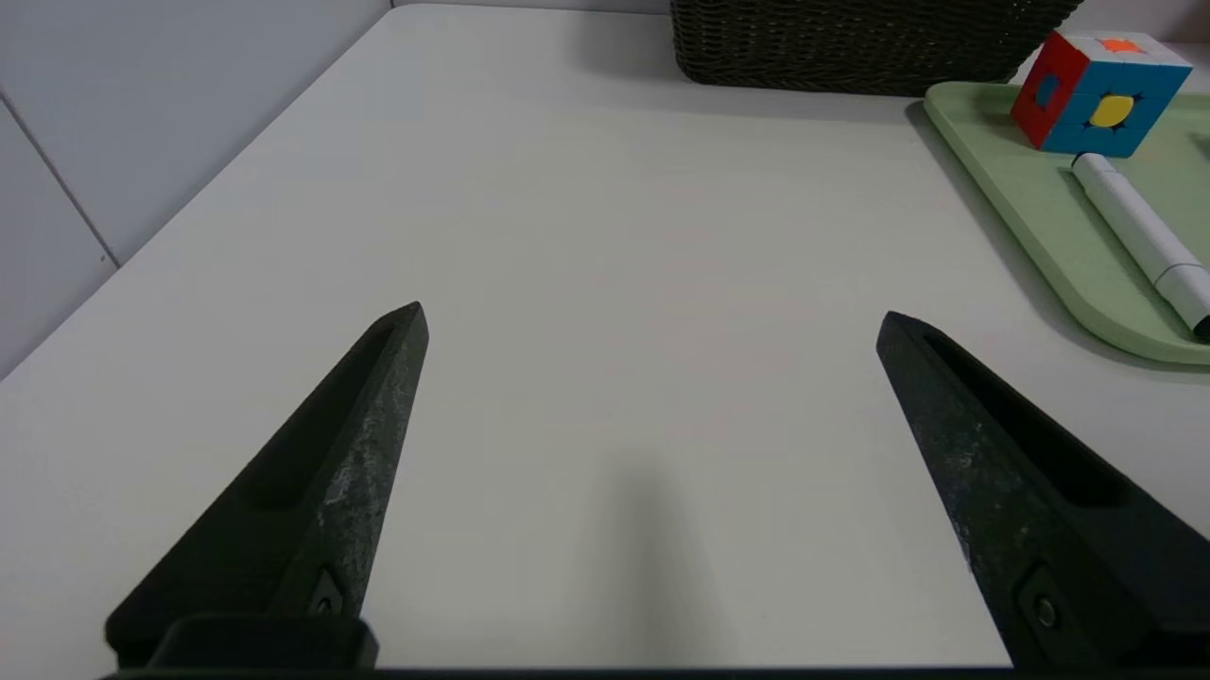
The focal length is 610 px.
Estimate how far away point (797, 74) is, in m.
0.426
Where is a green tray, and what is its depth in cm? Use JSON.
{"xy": [1111, 298], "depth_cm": 27.3}
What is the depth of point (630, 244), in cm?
30.0
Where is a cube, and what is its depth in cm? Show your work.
Position in the image: (1107, 76)
Opposite edges: (1039, 56), (1149, 129)
Size in the image = √((1149 − 1039)² + (129 − 56)²) = 132 px
True size ≈ 7.6 cm
Distance from the camera = focal length × true size / size in the image = 610 × 7.6 / 132 = 35.1 cm
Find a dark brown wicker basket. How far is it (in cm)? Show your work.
Position in the image: (838, 45)
Opposite edges: (675, 48), (1035, 48)
Size in the image = 1035 − 675 = 360 px
True size ≈ 23.6 cm
Distance from the camera = focal length × true size / size in the image = 610 × 23.6 / 360 = 40.0 cm
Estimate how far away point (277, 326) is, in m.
0.255
